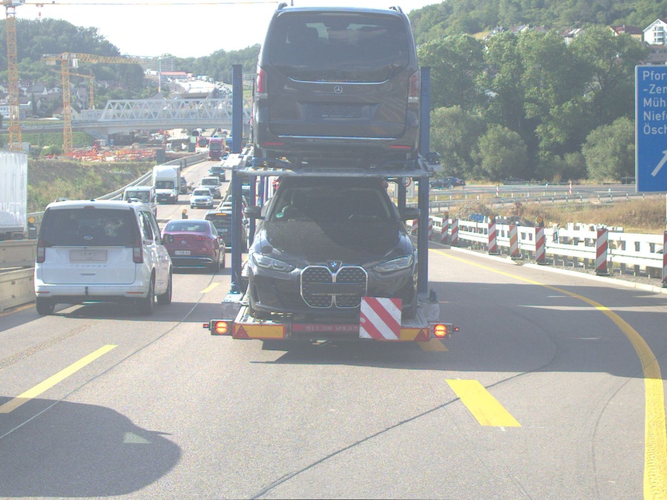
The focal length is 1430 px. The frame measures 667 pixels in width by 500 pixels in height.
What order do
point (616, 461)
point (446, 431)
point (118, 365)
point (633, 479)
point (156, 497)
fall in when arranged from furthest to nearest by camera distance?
point (118, 365)
point (446, 431)
point (616, 461)
point (633, 479)
point (156, 497)

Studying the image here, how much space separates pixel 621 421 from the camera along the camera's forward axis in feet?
35.6

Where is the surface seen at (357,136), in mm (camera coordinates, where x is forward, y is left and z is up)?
(15283, -259, 1202)

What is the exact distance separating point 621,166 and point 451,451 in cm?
2554

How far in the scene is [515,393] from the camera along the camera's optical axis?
12.5 metres

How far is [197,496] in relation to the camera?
771 centimetres

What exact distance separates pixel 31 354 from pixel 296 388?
426 cm

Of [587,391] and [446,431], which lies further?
[587,391]

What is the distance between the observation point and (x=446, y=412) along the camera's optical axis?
11.2m

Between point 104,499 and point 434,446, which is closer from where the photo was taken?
point 104,499

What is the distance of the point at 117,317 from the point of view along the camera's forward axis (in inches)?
852

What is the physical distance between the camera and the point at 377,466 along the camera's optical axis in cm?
875

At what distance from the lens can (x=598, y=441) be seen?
9.98 meters

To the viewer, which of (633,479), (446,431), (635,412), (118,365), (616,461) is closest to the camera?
(633,479)

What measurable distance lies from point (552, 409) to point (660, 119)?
2322 cm

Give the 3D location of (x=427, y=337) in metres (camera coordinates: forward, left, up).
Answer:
(14.83, -0.97, -0.90)

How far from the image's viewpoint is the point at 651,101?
3317cm

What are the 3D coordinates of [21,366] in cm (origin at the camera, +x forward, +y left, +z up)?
(1435, 314, -116)

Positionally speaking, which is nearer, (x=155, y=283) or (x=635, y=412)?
(x=635, y=412)

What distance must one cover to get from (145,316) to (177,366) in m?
7.28

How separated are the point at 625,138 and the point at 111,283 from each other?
16.7 m

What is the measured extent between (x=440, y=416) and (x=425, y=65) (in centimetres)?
534

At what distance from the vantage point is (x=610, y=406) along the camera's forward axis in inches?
468
